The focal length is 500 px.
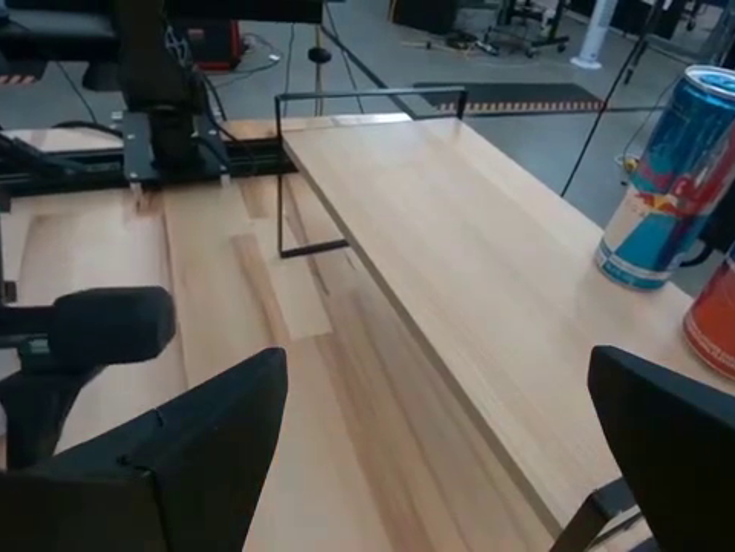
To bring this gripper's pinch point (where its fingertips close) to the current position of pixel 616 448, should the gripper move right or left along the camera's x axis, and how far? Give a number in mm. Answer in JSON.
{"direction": "right", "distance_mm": 32}

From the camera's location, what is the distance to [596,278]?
0.339 m

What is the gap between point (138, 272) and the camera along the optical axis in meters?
0.523

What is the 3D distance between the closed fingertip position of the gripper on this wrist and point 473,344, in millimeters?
180

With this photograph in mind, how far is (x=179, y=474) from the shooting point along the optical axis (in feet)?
0.216

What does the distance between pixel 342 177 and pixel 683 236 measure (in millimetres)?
255

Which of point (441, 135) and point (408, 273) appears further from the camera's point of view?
point (441, 135)

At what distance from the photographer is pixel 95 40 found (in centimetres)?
90.5

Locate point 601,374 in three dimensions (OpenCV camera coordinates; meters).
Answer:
(0.049, 0.021, 0.100)

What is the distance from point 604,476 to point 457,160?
31.3 cm

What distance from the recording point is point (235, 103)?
9.266ft

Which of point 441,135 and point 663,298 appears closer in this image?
point 663,298

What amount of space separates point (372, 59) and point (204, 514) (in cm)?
399.2

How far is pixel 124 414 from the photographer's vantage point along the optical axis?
39.5cm

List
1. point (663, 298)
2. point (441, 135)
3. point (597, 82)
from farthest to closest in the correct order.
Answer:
1. point (597, 82)
2. point (441, 135)
3. point (663, 298)

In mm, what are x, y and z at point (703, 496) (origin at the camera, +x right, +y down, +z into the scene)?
(50, 33, 70)

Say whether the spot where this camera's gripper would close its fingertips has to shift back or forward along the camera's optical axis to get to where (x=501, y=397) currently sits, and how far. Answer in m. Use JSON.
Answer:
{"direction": "forward", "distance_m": 0.146}

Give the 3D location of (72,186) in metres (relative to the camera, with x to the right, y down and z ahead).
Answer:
(-0.354, -0.108, 0.619)

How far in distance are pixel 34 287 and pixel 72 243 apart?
0.239 ft

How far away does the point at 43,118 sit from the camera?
2.395m

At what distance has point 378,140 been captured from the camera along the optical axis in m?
0.477

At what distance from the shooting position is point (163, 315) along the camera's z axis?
0.219 m

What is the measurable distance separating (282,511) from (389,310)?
0.224 m

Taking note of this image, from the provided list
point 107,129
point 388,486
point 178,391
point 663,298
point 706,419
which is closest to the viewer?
point 706,419

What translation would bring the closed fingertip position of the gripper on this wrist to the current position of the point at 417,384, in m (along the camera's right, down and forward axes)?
(0.028, 0.077, 0.333)

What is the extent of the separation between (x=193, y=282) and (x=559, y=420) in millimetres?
392
